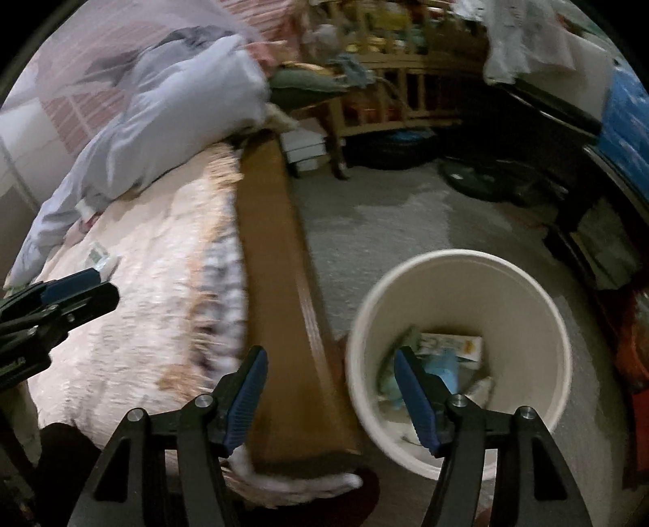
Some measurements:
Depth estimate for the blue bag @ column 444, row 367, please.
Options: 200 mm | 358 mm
358 mm

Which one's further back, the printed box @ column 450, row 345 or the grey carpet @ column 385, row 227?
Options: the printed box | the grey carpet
the grey carpet

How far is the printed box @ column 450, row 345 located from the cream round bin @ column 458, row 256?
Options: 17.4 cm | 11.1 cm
17.4 cm

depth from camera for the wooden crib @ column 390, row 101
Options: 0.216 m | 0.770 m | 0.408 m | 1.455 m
0.770 m

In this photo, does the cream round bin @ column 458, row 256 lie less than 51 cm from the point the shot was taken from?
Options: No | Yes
Yes

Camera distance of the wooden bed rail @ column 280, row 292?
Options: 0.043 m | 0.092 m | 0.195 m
0.195 m

